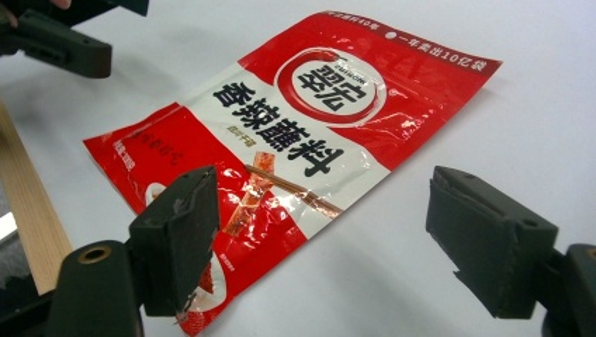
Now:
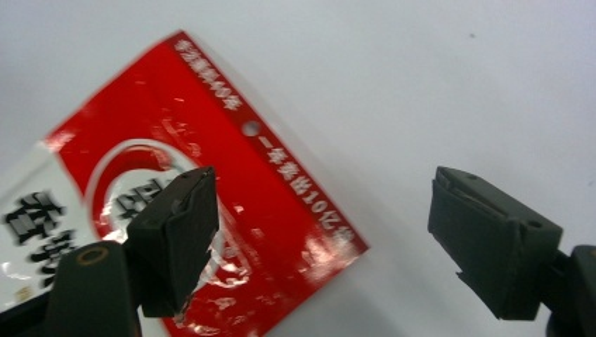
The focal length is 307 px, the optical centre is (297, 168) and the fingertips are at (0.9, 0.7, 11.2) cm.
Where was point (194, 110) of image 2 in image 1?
[348, 32]
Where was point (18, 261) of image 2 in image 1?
[227, 114]
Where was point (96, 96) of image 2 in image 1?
[273, 38]
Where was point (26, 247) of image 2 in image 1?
[231, 108]
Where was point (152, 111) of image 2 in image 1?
[318, 35]
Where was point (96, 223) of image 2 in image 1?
[283, 92]
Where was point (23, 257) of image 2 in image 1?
[230, 112]
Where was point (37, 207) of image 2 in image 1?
[237, 89]
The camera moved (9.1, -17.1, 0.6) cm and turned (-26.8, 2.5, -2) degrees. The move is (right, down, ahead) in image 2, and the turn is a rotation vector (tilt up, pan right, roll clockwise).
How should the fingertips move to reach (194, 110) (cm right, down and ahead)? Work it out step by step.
Same point in image 1: (348, 32)
Lens distortion: small
With the camera's turn undone = (348, 32) rotated by (26.8, -2.5, 2) degrees = (363, -201)
Parallax in y = -201 - 110 = -311 px
Pixels from centre = -201 - 168 = -369 px
Depth = (focal length × move down - pixels from centre × move ahead) / parallax = (307 × (-17.1) - (-369) × 0.6) / (-311) = (-5249.7 - (-221.4)) / (-311) = -5028.3 / (-311) = 16.2 cm
Right of the camera = (x - centre x) × depth / focal length = (194 - 297) × 16.2 / 307 = -5.4 cm
Down from the camera = (y - centre y) × depth / focal length = (110 - 168) × 16.2 / 307 = -3.1 cm
From the fingertips = (right, down, depth) - fingertips = (-5.4, -3.1, 16.2) - (0.9, 0.7, 11.2) = (-6.3, -3.8, 5.0) cm
Would the fingertips close on that exact spot? no
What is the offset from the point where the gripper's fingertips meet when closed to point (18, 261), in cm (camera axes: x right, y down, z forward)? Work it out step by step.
Same point in image 1: (227, 114)
Lens distortion: small
With the camera's turn undone = (227, 114) rotated by (26.8, -2.5, 2) degrees = (200, -67)
Parallax in y = -67 - 261 = -328 px
Pixels from centre = -67 - 168 = -235 px
Depth = (focal length × move down - pixels from centre × move ahead) / parallax = (307 × (-17.1) - (-235) × 0.6) / (-328) = (-5249.7 - (-141)) / (-328) = -5108.7 / (-328) = 15.6 cm
Right of the camera = (x - centre x) × depth / focal length = (18 - 297) × 15.6 / 307 = -14.2 cm
Down from the camera = (y - centre y) × depth / focal length = (261 - 168) × 15.6 / 307 = 4.7 cm
From the fingertips = (right, down, depth) - fingertips = (-14.2, 4.7, 15.6) - (0.9, 0.7, 11.2) = (-15.1, 4.0, 4.4) cm
Would the fingertips close on that exact spot? no
